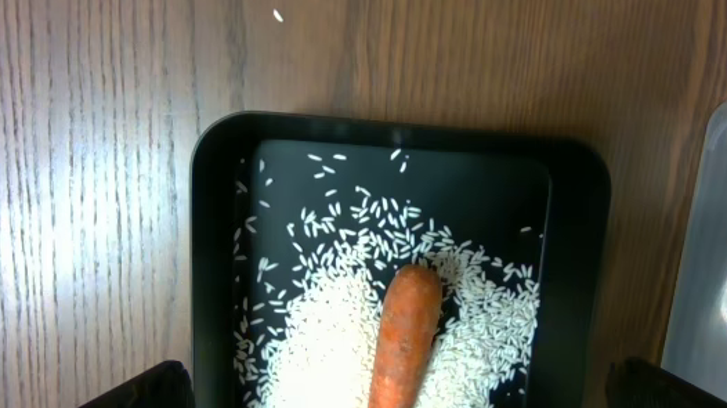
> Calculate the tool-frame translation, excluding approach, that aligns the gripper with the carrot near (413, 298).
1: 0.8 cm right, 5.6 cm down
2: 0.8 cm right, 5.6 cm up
1
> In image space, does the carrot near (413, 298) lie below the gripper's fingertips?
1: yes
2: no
2
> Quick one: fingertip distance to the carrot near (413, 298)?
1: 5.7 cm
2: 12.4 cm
2
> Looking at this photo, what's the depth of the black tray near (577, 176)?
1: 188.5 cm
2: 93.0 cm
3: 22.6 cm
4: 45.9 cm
3
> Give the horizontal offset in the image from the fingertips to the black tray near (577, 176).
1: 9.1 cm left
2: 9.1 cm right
2
